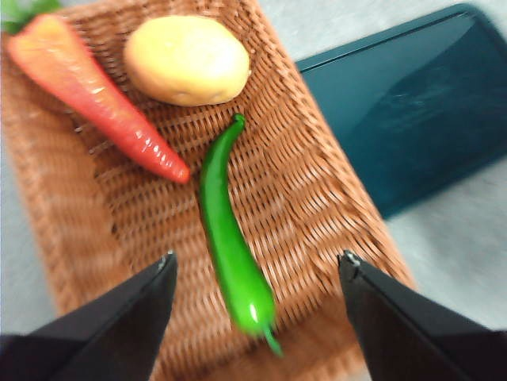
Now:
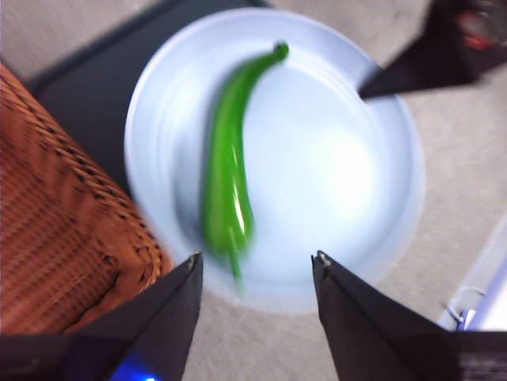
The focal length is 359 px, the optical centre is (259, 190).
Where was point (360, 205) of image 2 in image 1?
out of view
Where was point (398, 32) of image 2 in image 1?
out of view
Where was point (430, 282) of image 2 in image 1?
out of view
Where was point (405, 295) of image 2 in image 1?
out of view
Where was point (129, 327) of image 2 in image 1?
on the gripper
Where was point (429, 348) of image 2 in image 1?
on the gripper
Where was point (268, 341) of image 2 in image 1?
out of view
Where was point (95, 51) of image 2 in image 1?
[343, 54]
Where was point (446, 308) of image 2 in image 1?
out of view
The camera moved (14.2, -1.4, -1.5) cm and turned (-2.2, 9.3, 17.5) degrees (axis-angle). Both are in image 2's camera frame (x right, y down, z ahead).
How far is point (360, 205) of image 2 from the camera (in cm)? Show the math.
In image 1: out of view, so can't triangulate
Estimated depth ≈ 35.0 cm
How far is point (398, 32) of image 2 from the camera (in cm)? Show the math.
In image 1: out of view, so can't triangulate
Estimated depth ≈ 44.4 cm
